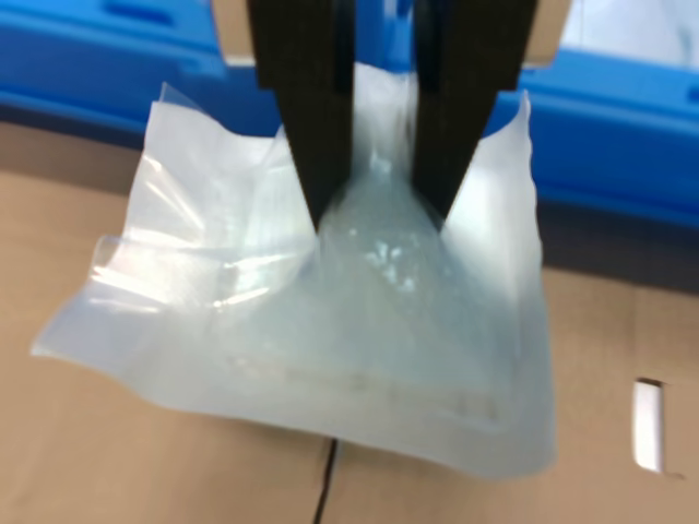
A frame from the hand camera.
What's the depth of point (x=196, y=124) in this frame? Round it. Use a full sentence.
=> The image puts point (x=196, y=124) at a depth of 7 inches.
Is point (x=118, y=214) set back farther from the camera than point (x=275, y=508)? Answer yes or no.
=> yes
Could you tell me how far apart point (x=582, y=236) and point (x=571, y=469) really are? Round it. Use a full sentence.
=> The estimated distance from point (x=571, y=469) to point (x=582, y=236) is 3 inches.
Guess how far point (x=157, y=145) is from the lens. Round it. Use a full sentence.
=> The camera sees point (x=157, y=145) at a depth of 7 inches.
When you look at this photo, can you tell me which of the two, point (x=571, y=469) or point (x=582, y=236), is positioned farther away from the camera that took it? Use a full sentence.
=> Between point (x=571, y=469) and point (x=582, y=236), the greater distance from the camera belongs to point (x=582, y=236).
